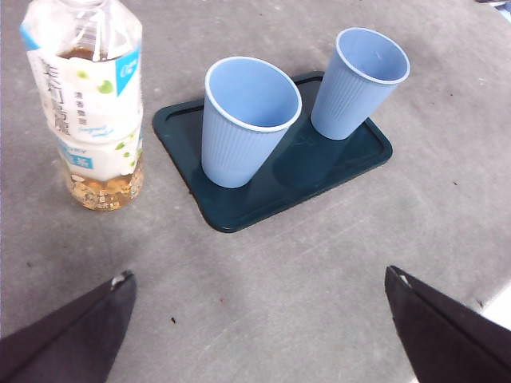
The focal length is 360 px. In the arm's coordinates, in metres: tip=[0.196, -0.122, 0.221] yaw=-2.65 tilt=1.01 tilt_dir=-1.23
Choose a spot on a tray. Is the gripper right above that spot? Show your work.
Tray: at (240, 211)
Spot straight below the gripper: (204, 380)
Offset right in the image ~ 0.021 m
Offset up in the image ~ 0.151 m
Image right, in the arm's axes = (cos(yaw), sin(yaw)) = (cos(-2.65), sin(-2.65)) = (-0.882, -0.472)
Image up, in the arm's axes = (-sin(yaw), cos(yaw)) = (0.472, -0.882)
Move = offset right * image right + offset up * image up = 0.021 * (-0.882, -0.472) + 0.151 * (0.472, -0.882) = (0.053, -0.143) m
New position = tip + move = (0.196, -0.122) + (0.053, -0.143) = (0.249, -0.265) m
Length of the move = sqrt(0.053**2 + (-0.143)**2) = 0.153 m
Lined up (within 0.02 m)? 0.153 >= 0.02, so no
